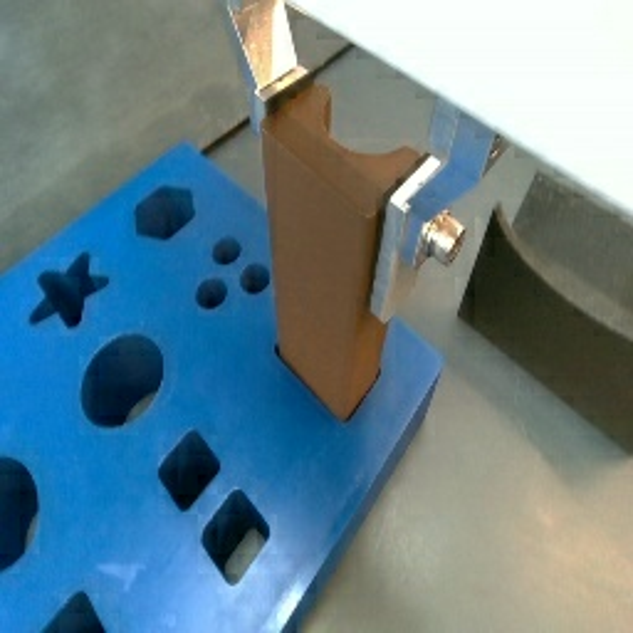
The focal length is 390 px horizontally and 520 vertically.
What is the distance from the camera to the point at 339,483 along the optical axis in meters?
0.17

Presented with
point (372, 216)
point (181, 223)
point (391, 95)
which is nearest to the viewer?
point (372, 216)

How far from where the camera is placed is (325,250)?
5.18 inches

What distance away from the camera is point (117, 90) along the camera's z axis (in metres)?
0.33

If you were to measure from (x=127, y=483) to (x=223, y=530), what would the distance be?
46 mm

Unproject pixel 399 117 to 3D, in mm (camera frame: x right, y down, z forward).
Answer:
(90, -152, 386)

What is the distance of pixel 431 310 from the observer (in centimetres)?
27.2

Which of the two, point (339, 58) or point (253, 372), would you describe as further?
point (339, 58)

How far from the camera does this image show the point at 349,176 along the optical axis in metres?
0.12

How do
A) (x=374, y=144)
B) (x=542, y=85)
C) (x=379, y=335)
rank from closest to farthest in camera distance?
(x=542, y=85) < (x=379, y=335) < (x=374, y=144)

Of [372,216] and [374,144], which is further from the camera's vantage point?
[374,144]

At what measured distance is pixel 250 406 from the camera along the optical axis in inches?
7.37

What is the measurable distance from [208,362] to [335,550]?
92 mm

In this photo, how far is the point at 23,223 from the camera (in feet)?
0.97

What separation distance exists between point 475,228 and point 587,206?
7.4 centimetres

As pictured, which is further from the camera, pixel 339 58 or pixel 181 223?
pixel 339 58

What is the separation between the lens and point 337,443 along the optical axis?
0.18 metres

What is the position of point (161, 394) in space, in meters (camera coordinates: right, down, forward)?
(-0.073, 0.028, 0.192)

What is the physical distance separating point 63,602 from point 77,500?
0.03 meters

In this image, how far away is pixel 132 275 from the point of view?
0.23 m

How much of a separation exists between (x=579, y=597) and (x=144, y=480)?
21.3 centimetres

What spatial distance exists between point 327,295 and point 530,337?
0.510 feet

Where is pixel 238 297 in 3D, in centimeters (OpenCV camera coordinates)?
(-4.0, -0.9, 21.9)
